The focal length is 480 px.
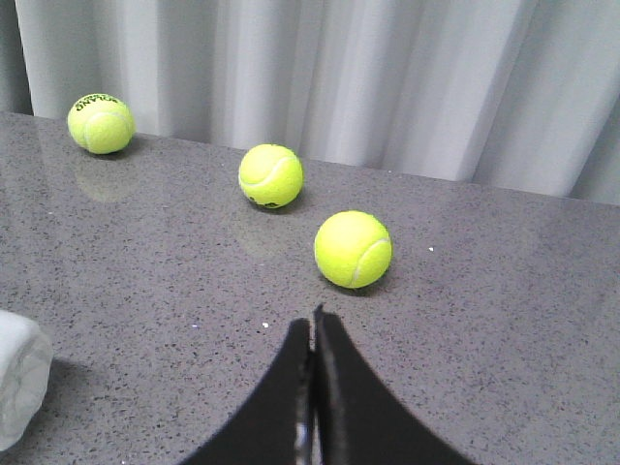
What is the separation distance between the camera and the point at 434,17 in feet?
1.811

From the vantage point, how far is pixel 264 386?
0.083 meters

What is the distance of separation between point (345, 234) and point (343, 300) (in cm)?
5.8

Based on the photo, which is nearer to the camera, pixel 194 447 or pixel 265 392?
pixel 265 392

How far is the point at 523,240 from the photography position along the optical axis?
531 millimetres

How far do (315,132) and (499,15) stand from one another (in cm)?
24.9

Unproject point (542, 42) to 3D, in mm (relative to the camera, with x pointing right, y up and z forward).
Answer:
(278, 212, 569)

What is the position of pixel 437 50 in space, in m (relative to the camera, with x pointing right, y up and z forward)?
(0.155, 0.203, 0.571)

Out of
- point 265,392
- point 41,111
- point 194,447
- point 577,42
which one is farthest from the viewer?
point 41,111

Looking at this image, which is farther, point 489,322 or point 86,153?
point 86,153

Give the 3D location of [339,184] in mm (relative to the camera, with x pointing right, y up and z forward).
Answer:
(40, 45, 582)

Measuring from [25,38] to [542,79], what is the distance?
24.55 inches

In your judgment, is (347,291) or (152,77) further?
(152,77)

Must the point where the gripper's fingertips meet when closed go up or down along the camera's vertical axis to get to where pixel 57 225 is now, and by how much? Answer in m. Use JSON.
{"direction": "up", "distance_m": 0.028}

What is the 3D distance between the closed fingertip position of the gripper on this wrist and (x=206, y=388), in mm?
225

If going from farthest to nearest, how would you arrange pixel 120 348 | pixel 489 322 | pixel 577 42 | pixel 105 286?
pixel 577 42, pixel 489 322, pixel 105 286, pixel 120 348

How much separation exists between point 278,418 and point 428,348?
1.066 feet

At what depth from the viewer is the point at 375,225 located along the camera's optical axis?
0.402 m

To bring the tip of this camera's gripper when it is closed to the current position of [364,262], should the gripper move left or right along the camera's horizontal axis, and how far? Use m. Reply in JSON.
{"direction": "right", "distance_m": 0.044}

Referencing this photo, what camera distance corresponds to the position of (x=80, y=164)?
53.3cm

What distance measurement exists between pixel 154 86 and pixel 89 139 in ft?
0.360

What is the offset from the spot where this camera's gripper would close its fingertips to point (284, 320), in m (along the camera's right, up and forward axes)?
(-0.021, -0.046, 0.260)

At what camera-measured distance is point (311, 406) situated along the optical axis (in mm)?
84

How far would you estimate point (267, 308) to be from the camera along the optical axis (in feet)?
1.265

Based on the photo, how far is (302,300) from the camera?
1.309 feet

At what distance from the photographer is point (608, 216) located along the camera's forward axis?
61.2cm

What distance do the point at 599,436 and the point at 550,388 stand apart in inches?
1.64
